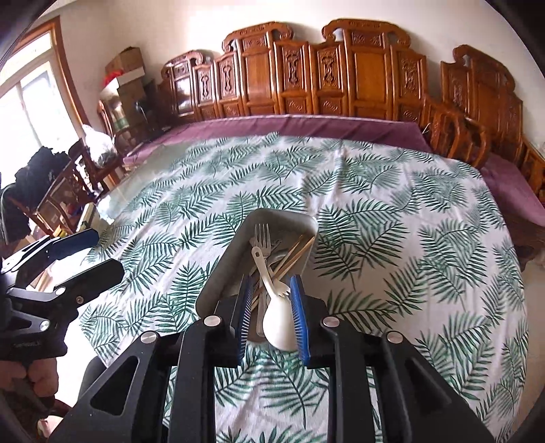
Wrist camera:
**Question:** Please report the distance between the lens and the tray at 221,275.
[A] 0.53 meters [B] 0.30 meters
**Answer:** B

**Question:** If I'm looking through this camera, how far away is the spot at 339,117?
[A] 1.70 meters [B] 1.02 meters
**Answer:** B

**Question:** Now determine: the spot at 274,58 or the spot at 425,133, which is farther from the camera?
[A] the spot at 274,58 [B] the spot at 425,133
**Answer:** A

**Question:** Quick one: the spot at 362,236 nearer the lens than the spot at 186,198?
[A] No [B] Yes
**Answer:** B

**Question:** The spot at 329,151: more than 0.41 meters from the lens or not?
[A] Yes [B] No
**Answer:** A

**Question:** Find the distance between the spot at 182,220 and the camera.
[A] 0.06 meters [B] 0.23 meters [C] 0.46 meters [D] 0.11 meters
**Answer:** C

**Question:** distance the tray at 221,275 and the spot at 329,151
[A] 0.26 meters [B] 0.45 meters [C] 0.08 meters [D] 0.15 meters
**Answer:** B

